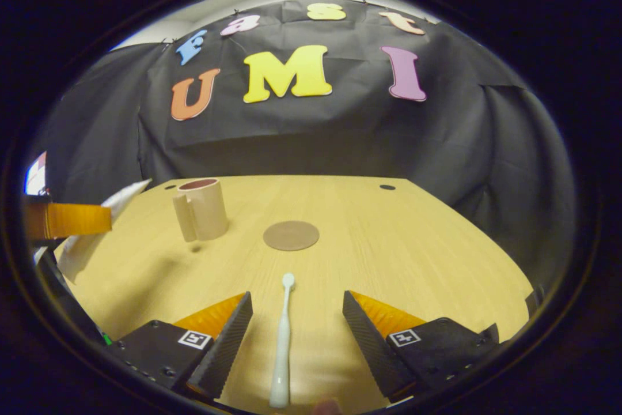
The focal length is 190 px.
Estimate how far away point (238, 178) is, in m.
0.700
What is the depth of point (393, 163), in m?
0.599
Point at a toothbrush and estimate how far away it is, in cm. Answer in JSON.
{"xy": [284, 337], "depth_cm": 12.3}
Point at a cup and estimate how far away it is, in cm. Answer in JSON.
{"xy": [203, 208], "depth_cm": 25.9}
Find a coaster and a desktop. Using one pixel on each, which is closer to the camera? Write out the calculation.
Coaster: pixel (291, 235), depth: about 29.0 cm
Desktop: pixel (389, 241), depth: about 26.0 cm
Comparison: 26.0 < 29.0
Answer: desktop
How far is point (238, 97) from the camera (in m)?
0.592
